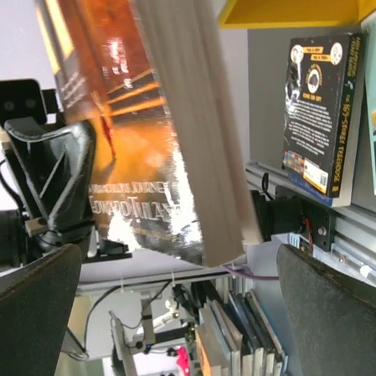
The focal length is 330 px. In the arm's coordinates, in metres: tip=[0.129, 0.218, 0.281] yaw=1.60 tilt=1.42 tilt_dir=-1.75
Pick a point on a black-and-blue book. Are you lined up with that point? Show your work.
Black-and-blue book: pixel (321, 109)
Going straight down, the gripper lands at: (178, 248)
Offset right in the image ≈ -0.270 m, after correcting for the viewing angle (in raw pixels, the point is right of the landing spot)
Offset up in the image ≈ -0.053 m, after correcting for the viewing angle (in raw pixels, the point is above the landing spot)
Image right, in the arm's axes = (cos(yaw), sin(yaw)) = (cos(1.60), sin(1.60)) = (-0.029, 1.000)
Image up, in the arm's axes = (-sin(yaw), cos(yaw)) = (-1.000, -0.029)
Move = offset right × image right + offset up × image up = -0.270 × (-0.029, 1.000) + (-0.053) × (-1.000, -0.029) = (0.061, -0.268) m
Goal = tip + move = (0.129, 0.218) + (0.061, -0.268) = (0.190, -0.050) m
Length of the move = √(0.061² + (-0.268)²) = 0.275 m
Lined up (within 0.02 m)? 0.275 ≥ 0.02, so no
